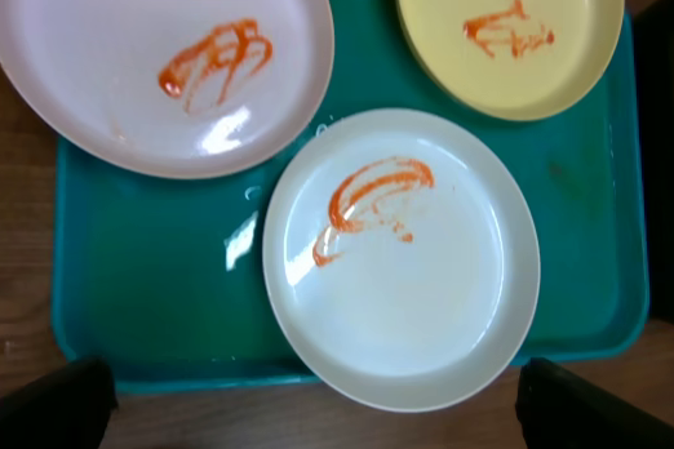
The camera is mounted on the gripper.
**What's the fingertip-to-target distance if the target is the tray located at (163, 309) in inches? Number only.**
6.9

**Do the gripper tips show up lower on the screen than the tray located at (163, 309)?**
yes

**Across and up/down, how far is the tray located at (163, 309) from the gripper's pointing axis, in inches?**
left by 3.5 and down by 3.1

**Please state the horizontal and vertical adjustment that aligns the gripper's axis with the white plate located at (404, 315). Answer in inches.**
right by 2.4 and down by 4.1

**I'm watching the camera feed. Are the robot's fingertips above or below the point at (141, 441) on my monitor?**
above

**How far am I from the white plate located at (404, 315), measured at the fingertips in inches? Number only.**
7.7

